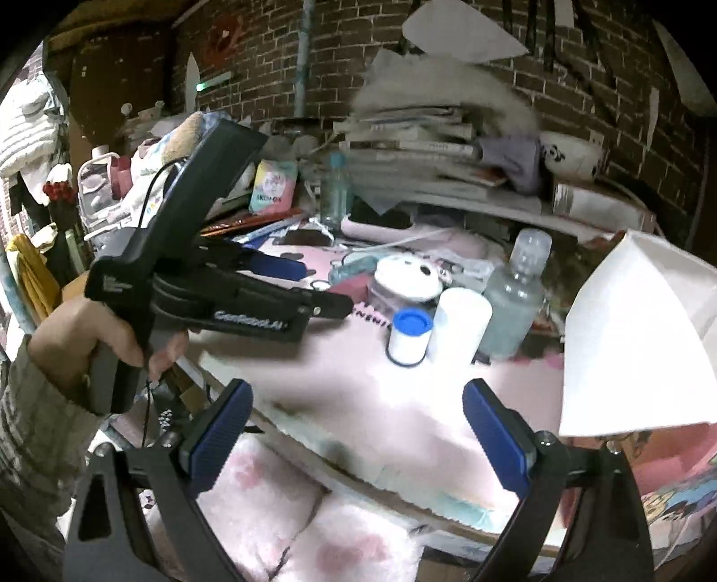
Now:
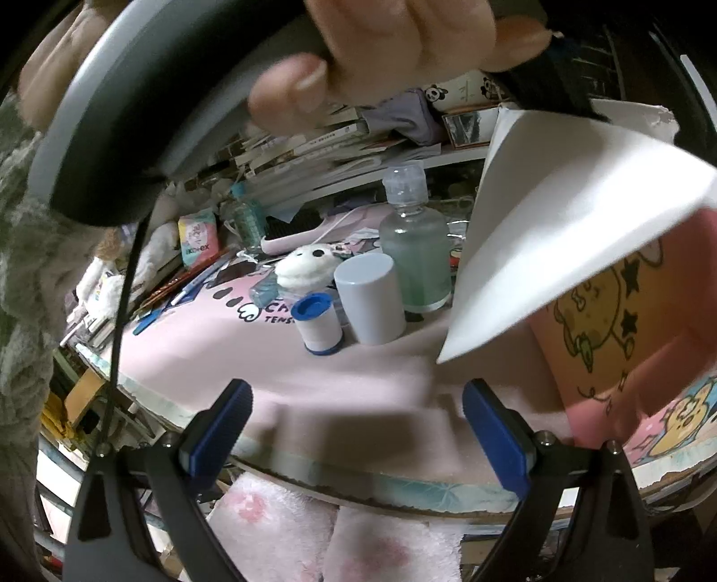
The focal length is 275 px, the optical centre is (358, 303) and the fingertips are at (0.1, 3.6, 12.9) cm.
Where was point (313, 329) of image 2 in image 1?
[406, 344]
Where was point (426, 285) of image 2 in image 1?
[509, 339]
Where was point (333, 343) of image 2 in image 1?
[416, 360]
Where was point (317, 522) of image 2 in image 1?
[304, 502]
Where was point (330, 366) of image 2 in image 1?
[402, 378]
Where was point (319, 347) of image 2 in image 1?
[402, 359]
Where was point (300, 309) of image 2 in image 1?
[400, 320]
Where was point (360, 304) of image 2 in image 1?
[452, 336]
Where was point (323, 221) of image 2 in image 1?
[412, 226]
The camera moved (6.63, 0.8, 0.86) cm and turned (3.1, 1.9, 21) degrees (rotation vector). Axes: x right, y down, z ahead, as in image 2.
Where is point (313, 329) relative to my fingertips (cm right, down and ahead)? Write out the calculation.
In image 1: (406, 344)
Lens distortion: small
Corrected for the turn = (406, 344) rotated by (-3.1, -1.9, -21) degrees = (411, 340)
Parallax in x = 411 - 313 = 98 px
Pixels from centre = 411 - 358 = 53 px
Depth = (focal length * move right - pixels from centre * move ahead) / parallax = (275 * 6.63 - 53 * 0.86) / 98 = (1823.25 - 45.58) / 98 = 1777.67 / 98 = 18.1 cm
Right of the camera = (x - centre x) * depth / focal length = (313 - 358) * 18.1 / 275 = -3.0 cm
Down from the camera = (y - centre y) * depth / focal length = (329 - 303) * 18.1 / 275 = 1.7 cm
From the fingertips = (right, down, depth) - fingertips = (-3.0, 1.7, 18.1) - (0.1, 3.6, 12.9) = (-3.1, -1.9, 5.2) cm
Between the fingers? no
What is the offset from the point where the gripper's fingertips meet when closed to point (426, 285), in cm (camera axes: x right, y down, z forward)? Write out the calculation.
In image 1: (509, 339)
Lens distortion: too large to triangulate
Estimated depth: about 18.2 cm
Right of the camera = (x - centre x) * depth / focal length = (426 - 358) * 18.2 / 275 = 4.5 cm
Down from the camera = (y - centre y) * depth / focal length = (285 - 303) * 18.2 / 275 = -1.2 cm
From the fingertips = (right, down, depth) - fingertips = (4.5, -1.2, 18.2) - (0.1, 3.6, 12.9) = (4.4, -4.8, 5.3) cm
Between the fingers? no
